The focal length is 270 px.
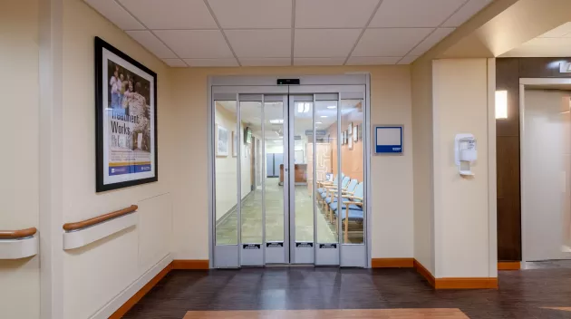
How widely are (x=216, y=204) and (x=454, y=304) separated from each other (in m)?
3.33

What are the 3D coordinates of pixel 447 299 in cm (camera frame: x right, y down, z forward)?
(189, 164, 317)

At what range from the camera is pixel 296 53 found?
139 inches

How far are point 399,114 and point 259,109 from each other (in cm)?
214

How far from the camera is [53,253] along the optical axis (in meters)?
2.06

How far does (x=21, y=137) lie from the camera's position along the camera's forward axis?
2041 millimetres

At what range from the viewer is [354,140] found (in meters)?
4.18

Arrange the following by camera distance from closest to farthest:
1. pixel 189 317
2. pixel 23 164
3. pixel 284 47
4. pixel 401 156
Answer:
pixel 23 164 → pixel 189 317 → pixel 284 47 → pixel 401 156

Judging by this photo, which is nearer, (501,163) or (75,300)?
(75,300)

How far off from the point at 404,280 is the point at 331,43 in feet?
10.6

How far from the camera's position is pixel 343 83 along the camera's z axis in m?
4.12

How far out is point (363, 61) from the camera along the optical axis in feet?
12.8

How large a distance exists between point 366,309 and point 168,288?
2.45m

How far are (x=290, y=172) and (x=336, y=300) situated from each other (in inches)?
73.3

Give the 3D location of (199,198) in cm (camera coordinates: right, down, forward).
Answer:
(-131, 61, 416)

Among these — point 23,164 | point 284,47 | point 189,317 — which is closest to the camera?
point 23,164

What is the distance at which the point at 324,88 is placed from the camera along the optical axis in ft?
13.6

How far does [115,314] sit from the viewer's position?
108 inches

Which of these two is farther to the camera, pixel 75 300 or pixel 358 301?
pixel 358 301

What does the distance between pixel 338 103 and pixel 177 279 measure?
3444mm

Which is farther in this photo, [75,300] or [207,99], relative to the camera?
[207,99]

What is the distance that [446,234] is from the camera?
3.42 metres

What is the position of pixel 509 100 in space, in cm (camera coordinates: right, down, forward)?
(328, -87, 396)
